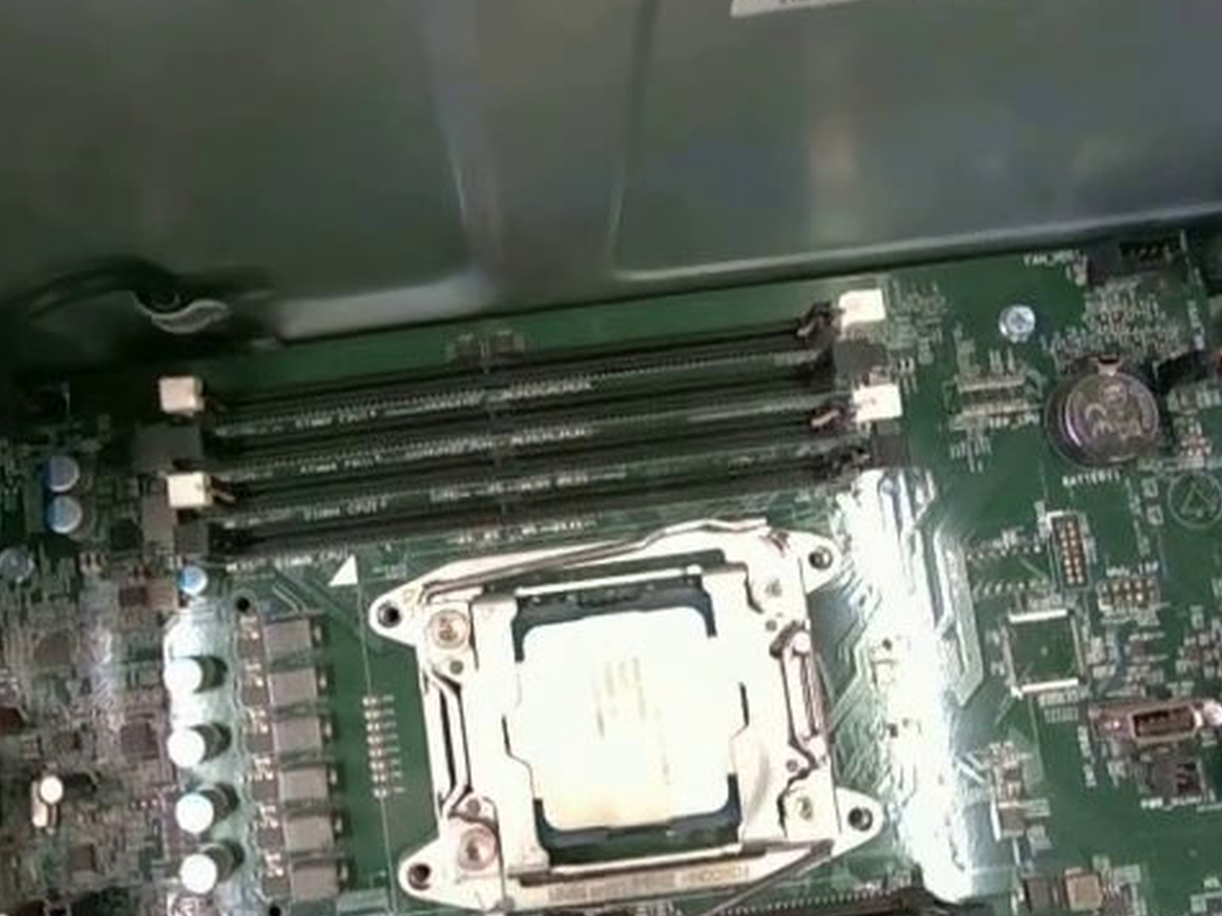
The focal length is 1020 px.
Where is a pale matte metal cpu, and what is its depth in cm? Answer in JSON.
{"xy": [623, 724], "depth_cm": 21.1}
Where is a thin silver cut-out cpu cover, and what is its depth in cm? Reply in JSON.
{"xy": [448, 690], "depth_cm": 21.5}
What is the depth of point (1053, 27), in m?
0.143
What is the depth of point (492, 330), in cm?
22.8
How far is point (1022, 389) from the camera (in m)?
0.225
